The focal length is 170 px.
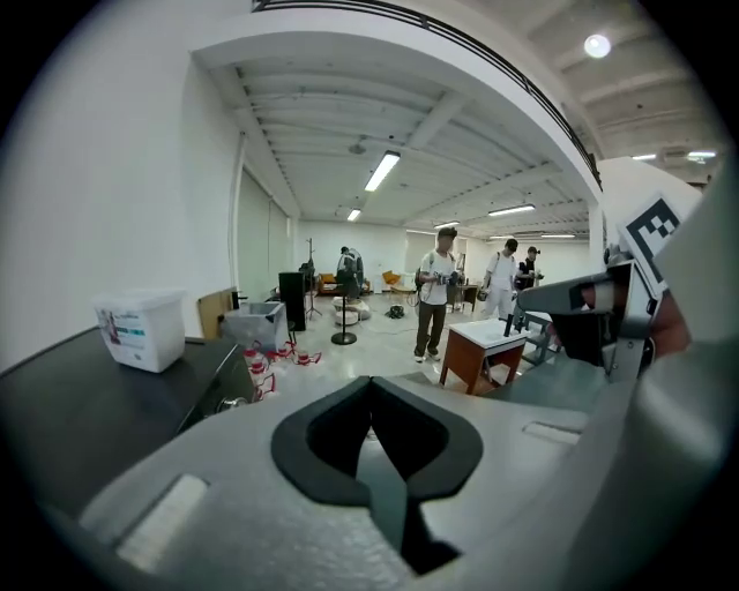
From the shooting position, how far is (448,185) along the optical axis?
9.328 ft

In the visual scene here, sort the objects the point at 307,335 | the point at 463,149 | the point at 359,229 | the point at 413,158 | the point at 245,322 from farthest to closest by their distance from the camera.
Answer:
the point at 359,229 > the point at 307,335 > the point at 413,158 > the point at 463,149 > the point at 245,322

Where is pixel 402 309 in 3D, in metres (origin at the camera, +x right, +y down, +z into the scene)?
(0.777, 0.384, 3.877)

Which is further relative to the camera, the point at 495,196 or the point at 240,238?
the point at 495,196

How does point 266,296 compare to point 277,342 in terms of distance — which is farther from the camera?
point 266,296

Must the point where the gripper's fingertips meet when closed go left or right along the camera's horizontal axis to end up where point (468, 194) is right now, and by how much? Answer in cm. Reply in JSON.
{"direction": "right", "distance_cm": 203.2}

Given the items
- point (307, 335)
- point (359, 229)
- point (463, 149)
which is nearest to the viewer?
point (463, 149)

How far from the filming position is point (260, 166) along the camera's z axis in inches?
71.12

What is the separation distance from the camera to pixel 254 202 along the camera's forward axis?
212.3 centimetres

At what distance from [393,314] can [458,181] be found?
2945mm

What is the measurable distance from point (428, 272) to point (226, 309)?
6.960 feet

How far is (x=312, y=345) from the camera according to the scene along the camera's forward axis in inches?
96.02

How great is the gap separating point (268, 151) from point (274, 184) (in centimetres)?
71.9

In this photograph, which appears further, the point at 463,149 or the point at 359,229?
the point at 359,229

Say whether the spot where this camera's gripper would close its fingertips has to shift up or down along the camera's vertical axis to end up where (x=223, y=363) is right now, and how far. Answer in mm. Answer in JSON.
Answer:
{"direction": "down", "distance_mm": 35}

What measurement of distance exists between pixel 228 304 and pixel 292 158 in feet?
7.28

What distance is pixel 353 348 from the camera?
243.3 cm

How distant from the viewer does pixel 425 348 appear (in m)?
2.15

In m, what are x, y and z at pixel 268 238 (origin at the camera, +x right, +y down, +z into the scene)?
(-1.853, -1.021, 2.943)

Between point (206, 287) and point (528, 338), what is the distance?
2.58 meters

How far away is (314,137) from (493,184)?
2924mm

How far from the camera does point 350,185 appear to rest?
10.276ft

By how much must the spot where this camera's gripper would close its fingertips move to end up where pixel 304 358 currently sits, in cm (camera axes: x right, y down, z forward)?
(-37.6, 32.8, 83.9)

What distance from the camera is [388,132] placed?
158.2 centimetres

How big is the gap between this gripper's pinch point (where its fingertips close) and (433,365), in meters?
2.22

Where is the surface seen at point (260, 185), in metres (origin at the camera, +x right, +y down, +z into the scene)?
(-1.619, -1.628, 2.156)

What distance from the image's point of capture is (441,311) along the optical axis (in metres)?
2.02
